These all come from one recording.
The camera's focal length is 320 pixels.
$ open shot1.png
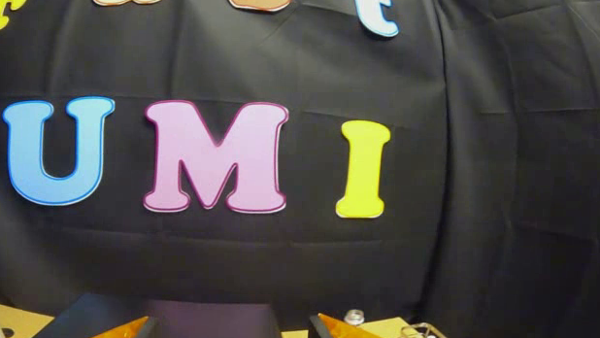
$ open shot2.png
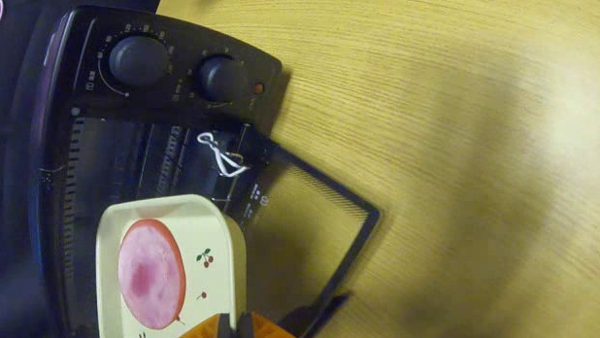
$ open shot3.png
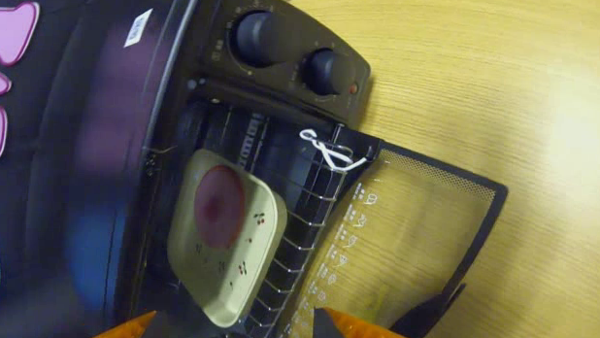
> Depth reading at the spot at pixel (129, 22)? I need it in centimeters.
20.3 cm
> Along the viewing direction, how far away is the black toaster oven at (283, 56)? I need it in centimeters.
17.9 cm
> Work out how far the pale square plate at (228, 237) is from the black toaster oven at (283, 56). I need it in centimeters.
17.8 cm
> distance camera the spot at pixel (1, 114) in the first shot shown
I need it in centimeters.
57.6 cm
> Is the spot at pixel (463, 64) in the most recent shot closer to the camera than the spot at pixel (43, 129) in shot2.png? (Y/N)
N
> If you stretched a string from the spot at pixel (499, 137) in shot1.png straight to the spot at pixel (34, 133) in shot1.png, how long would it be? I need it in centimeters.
134.9 cm
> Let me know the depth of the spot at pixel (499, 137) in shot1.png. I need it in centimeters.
85.9 cm
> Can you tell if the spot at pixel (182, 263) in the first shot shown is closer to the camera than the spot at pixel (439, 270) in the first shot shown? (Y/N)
Y
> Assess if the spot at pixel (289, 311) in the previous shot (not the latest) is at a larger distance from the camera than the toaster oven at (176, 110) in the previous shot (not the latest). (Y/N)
Y
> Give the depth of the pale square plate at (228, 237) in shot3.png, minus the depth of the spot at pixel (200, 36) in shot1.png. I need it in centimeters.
-50.5 cm
